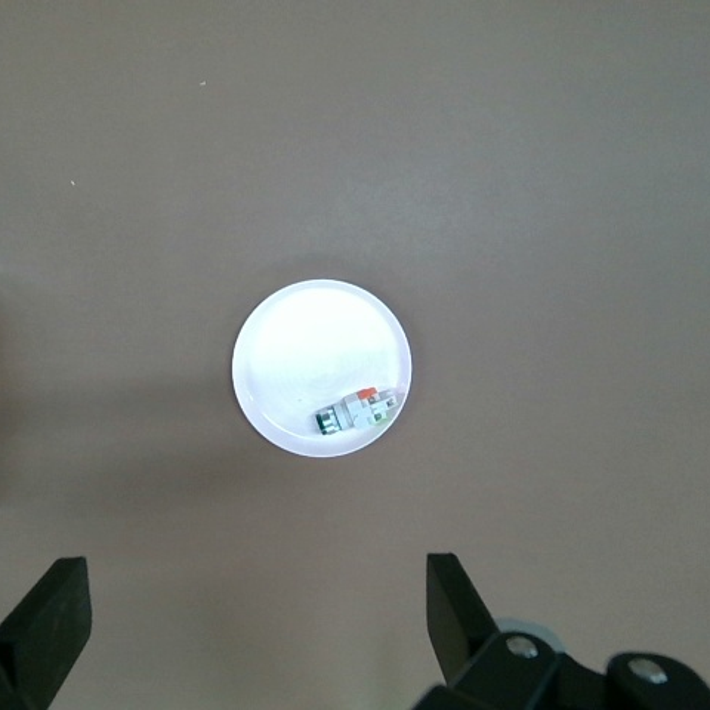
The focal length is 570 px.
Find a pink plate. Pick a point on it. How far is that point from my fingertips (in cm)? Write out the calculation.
Where the fingertips would meet: at (258, 565), depth ≈ 16.4 cm
Pink plate: at (301, 355), depth ≈ 60.2 cm
Forward = object depth - fingertip depth = 60.2 - 16.4 = 43.8 cm
Right of the fingertips ≈ 1.6 cm
Down from the fingertips ≈ -6.1 cm
Distance = √(forward² + right² + down²) = √(43.8² + 1.6² + (-6.1)²) = 44.3 cm
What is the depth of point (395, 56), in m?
0.569
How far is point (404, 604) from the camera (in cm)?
63.8
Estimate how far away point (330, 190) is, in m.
0.585
